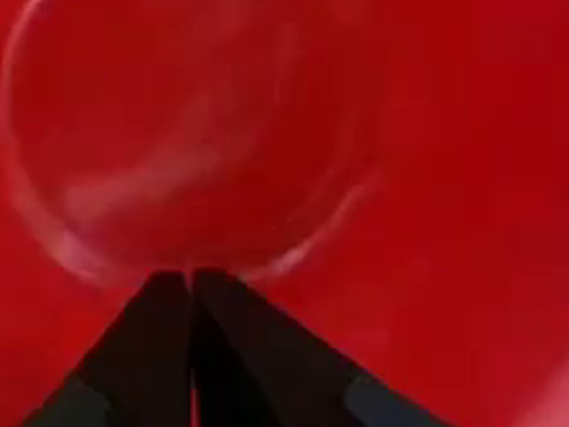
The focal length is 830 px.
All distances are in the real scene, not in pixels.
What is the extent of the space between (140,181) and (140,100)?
0.53 inches

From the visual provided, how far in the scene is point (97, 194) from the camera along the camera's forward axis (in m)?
0.132

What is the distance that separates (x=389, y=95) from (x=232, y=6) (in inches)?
1.16

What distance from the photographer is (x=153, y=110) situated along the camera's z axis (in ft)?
0.439

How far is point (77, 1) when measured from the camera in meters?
0.126

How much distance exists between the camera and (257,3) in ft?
0.444

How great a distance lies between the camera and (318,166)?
0.143 metres

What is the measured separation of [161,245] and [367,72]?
0.145 ft

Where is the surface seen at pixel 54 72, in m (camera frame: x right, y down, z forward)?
(-0.037, -0.023, 0.127)

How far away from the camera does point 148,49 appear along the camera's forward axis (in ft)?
0.433

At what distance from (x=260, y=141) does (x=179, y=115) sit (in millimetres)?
14

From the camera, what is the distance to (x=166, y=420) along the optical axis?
0.066m

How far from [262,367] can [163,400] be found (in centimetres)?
1.2

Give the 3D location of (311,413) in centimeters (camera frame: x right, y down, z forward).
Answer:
(0.2, 1.6, 7.0)

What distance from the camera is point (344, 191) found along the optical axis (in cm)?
14.4

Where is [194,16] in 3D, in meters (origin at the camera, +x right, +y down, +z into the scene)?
(-0.015, -0.032, 0.133)

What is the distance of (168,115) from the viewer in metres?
0.135

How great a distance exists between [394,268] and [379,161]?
18mm
